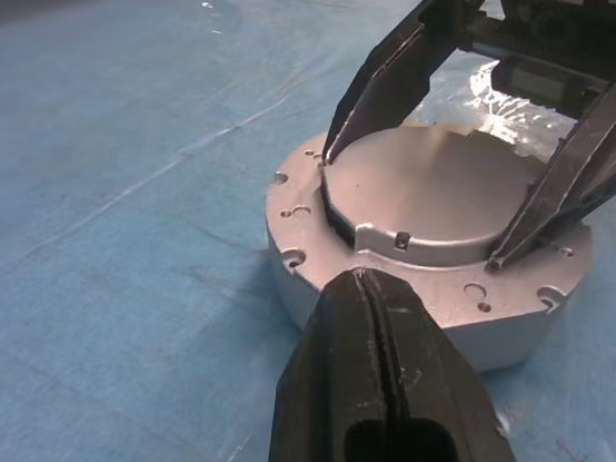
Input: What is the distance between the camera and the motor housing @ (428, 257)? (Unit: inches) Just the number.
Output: 4.4
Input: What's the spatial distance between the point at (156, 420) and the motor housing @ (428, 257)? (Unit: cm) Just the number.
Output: 8.4
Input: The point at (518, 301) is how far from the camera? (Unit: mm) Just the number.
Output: 105
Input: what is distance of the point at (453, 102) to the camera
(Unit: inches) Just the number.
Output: 10.7
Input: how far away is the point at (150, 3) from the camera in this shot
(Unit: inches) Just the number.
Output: 17.6
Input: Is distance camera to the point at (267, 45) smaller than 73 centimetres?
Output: yep
